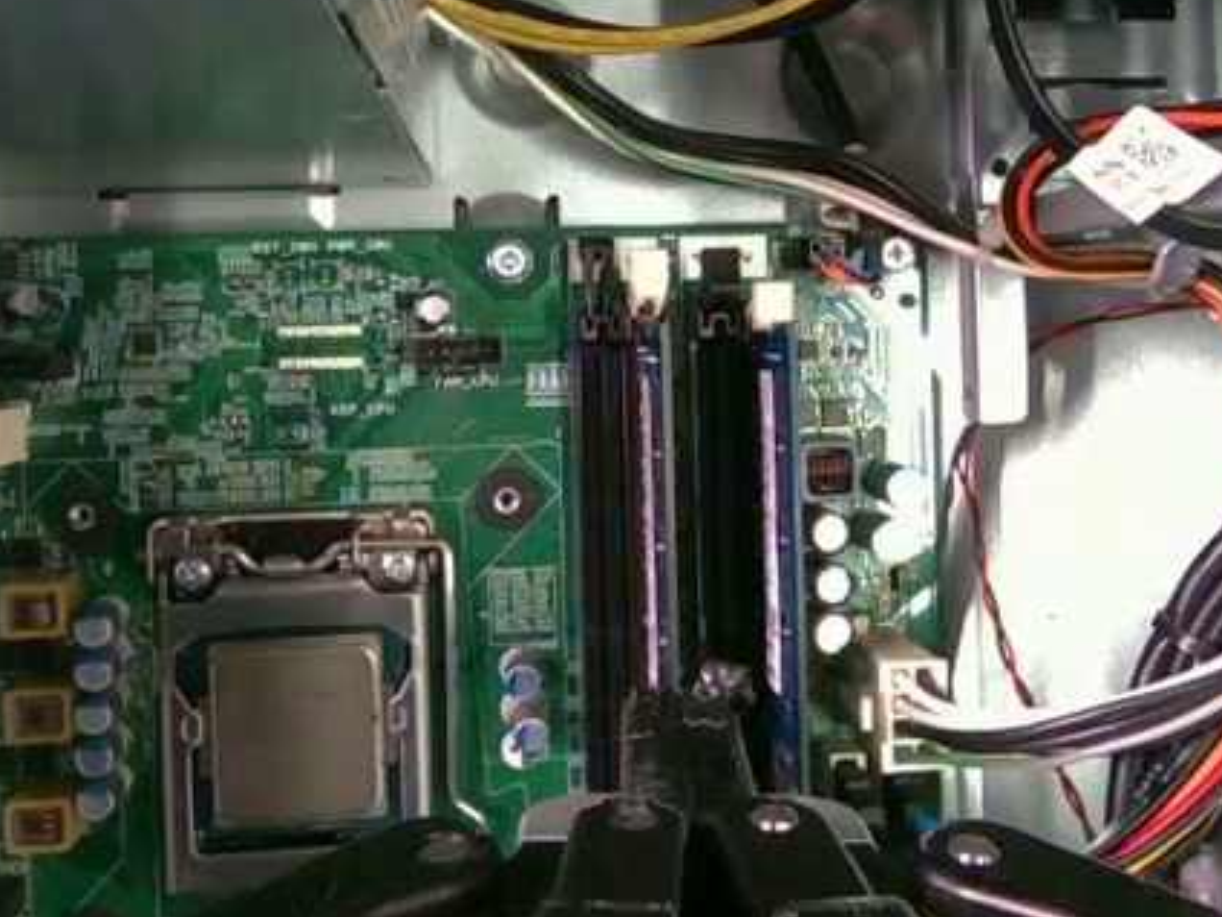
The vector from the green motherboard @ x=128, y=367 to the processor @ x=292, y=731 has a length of 7.0 centimeters.
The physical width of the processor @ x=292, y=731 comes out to 3.0 centimeters.
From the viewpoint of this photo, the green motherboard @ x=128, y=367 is 20.3 centimeters away.
